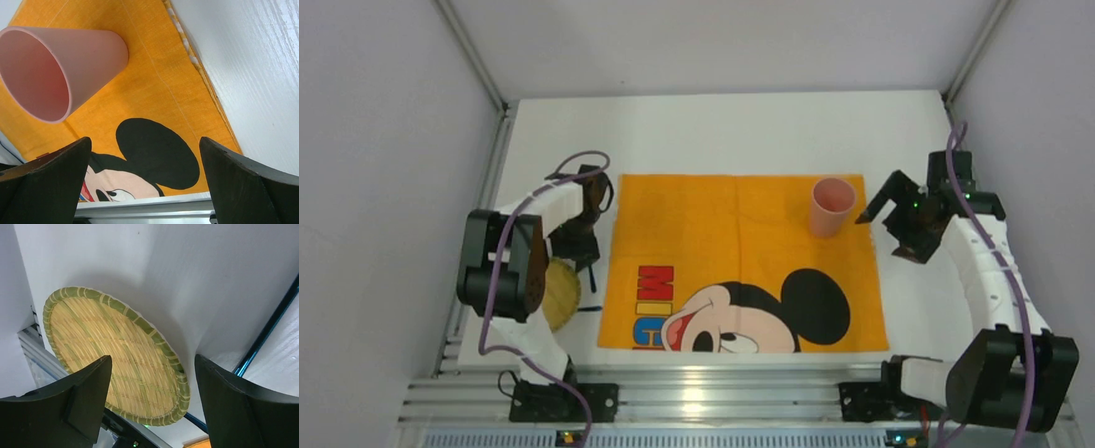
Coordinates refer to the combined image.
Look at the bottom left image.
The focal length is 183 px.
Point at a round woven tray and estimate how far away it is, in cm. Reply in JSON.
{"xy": [117, 359], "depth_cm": 17.8}
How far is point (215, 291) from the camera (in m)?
0.11
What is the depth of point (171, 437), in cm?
26.3
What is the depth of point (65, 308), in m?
0.17
